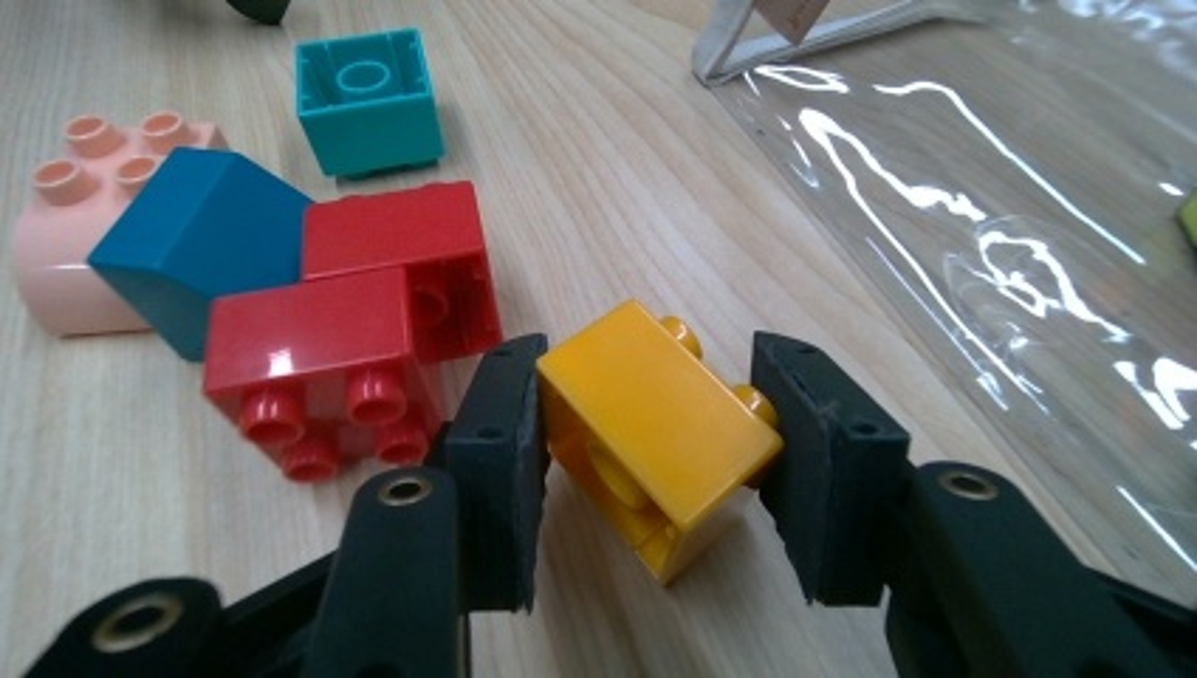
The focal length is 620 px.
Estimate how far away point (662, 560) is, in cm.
8.0
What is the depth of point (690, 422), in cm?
7.3
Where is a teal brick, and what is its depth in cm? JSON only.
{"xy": [368, 100], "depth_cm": 15.1}
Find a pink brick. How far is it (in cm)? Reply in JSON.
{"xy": [71, 213], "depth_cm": 12.6}
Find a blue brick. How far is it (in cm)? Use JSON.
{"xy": [199, 247], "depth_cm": 11.1}
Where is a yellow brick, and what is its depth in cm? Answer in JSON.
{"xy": [656, 425], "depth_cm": 7.3}
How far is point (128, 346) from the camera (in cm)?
13.2
